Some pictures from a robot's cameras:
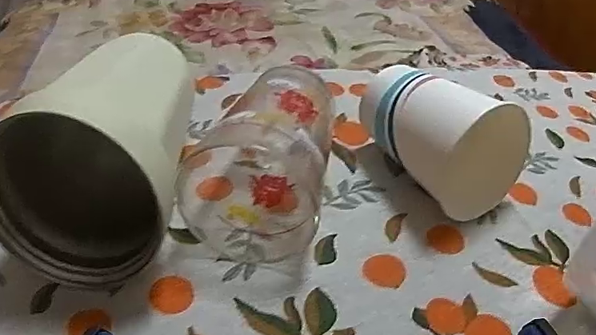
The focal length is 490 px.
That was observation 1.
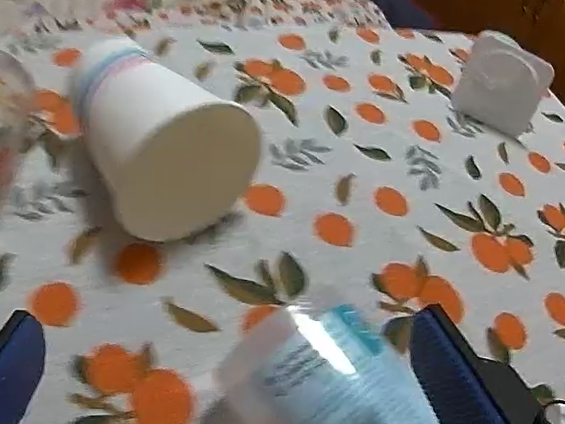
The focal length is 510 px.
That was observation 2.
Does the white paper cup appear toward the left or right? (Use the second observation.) left
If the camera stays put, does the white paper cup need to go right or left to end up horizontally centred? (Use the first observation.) left
